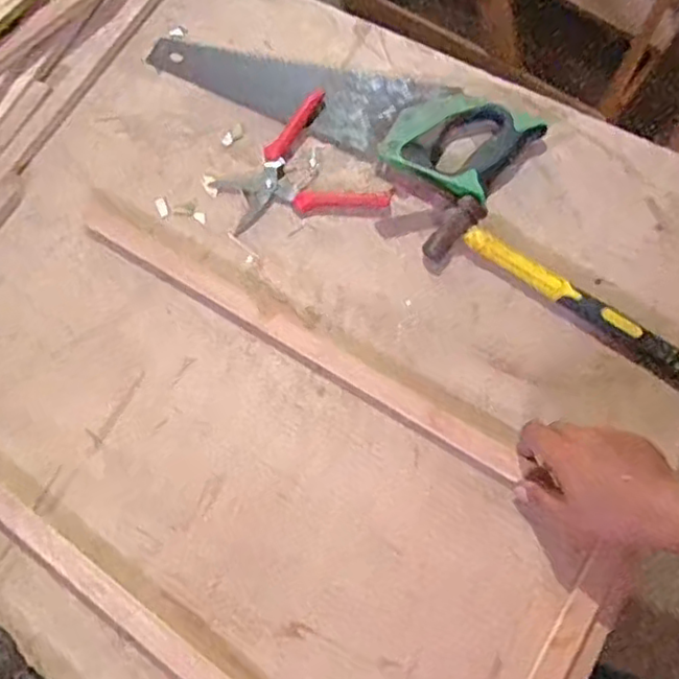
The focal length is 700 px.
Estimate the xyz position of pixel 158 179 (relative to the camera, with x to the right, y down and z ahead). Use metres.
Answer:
(-0.193, -0.171, 0.744)

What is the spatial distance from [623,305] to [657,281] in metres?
0.043

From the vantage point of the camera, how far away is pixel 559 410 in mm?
660

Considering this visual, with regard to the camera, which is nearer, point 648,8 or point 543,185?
point 543,185

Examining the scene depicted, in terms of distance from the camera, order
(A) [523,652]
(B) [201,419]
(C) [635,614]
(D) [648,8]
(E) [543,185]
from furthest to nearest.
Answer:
1. (D) [648,8]
2. (C) [635,614]
3. (E) [543,185]
4. (B) [201,419]
5. (A) [523,652]

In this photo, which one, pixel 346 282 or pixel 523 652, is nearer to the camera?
pixel 523 652

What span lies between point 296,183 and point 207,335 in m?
0.191

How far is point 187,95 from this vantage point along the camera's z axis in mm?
785

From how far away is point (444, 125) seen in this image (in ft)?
2.444

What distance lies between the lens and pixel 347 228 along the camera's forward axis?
0.729 m

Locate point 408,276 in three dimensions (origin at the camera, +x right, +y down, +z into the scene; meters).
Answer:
(0.070, -0.064, 0.704)

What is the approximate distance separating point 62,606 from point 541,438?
438 millimetres

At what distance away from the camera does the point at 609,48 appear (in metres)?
1.731

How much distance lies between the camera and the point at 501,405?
2.151 feet

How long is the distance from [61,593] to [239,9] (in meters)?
0.661

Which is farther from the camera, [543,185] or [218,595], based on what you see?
[543,185]

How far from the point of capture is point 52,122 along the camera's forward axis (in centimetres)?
76.0

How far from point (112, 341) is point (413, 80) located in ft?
1.405

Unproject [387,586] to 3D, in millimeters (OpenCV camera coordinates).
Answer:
(42, 219, 621)

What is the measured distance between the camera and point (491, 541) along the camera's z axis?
62.0cm

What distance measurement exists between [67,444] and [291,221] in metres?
0.311

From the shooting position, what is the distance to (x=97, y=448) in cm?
65.1

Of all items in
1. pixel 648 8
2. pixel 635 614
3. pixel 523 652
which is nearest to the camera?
pixel 523 652
